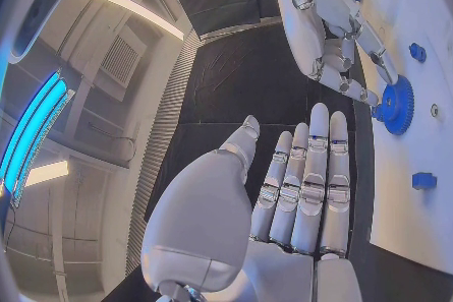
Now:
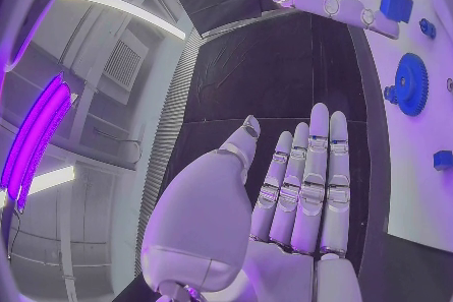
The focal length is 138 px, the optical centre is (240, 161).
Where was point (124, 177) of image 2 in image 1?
[117, 174]
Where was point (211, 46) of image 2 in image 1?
[209, 48]
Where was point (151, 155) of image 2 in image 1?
[145, 153]
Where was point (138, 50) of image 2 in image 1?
[136, 47]
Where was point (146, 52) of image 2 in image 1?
[143, 49]
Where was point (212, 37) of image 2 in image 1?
[210, 39]
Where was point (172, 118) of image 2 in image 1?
[167, 118]
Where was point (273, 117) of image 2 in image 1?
[267, 123]
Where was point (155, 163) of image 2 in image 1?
[148, 162]
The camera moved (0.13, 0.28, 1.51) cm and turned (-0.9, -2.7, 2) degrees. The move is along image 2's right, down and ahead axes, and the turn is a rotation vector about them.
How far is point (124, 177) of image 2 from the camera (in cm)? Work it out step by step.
In image 1: (117, 174)
Lens distortion: too large to triangulate
Estimated depth: about 141.6 cm
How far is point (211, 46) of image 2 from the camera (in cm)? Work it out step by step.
In image 1: (209, 48)
Lens distortion: too large to triangulate
Estimated depth: about 113.3 cm
